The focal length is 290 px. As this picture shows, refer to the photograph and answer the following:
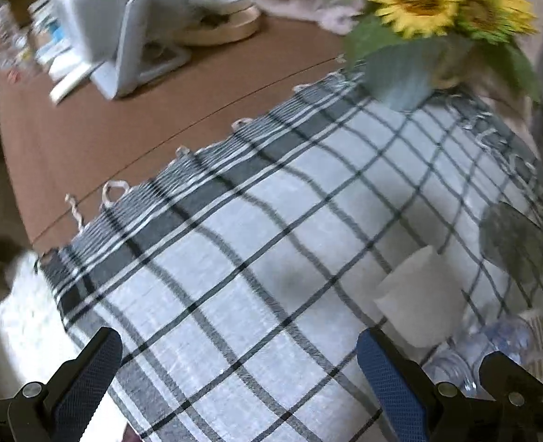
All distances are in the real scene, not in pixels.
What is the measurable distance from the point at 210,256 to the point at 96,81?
33.9cm

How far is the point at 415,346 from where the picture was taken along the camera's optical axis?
205 mm

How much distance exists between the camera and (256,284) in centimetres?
23.4

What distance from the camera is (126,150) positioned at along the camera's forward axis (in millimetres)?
292

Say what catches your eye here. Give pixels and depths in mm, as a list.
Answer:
- round wooden tray (223, 19): 395 mm
- white appliance (121, 19): 236 mm
- white cup (420, 302): 187 mm
- brown table (102, 150): 290 mm

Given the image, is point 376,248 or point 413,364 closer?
point 413,364

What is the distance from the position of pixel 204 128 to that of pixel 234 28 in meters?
0.222

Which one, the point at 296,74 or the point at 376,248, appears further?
the point at 296,74

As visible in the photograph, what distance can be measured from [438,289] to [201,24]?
479 mm

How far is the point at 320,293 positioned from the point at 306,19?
536 mm

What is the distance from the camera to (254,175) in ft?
0.924

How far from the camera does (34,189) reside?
25.9 centimetres

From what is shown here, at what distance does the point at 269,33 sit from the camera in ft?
1.458

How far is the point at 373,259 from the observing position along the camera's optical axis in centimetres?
25.6

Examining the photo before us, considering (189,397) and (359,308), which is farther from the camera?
(359,308)

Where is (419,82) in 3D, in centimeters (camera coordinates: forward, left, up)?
(30.9, -19.6, 18.2)

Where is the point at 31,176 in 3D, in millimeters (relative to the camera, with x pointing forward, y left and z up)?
(267, 300, 66)

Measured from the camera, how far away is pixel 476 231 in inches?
11.45
